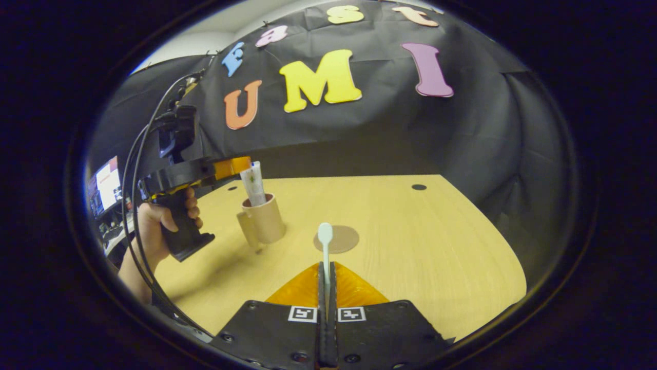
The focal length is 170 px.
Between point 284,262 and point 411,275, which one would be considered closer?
point 411,275

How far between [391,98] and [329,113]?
0.275m

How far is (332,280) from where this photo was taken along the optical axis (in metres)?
0.108

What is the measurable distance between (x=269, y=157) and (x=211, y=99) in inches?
32.67

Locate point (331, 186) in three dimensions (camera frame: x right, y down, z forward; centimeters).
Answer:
(0.7, -1.1, 63.2)

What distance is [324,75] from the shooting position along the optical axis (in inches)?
22.92

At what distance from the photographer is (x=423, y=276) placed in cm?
19.3

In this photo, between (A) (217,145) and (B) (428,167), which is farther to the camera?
(A) (217,145)

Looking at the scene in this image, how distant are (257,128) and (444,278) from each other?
3.276ft

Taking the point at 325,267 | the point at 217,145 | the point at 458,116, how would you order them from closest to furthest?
the point at 325,267, the point at 458,116, the point at 217,145

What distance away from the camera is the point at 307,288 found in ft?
0.313

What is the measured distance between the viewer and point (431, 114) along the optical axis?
0.487 metres

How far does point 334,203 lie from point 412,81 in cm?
60.7

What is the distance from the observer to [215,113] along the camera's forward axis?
33.70 inches

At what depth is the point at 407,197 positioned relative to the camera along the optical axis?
18.22 inches

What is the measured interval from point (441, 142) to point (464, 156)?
0.124 m

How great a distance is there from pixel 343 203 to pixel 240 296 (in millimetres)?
384

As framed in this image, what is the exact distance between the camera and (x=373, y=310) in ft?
0.205

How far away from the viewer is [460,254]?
0.679 ft

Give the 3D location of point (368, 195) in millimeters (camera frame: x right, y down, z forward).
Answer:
(124, 20, 516)

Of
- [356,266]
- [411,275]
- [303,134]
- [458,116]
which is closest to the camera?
[411,275]

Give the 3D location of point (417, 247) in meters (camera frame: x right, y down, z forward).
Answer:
(0.162, 0.124, 0.259)

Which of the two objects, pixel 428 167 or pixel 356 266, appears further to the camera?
pixel 428 167
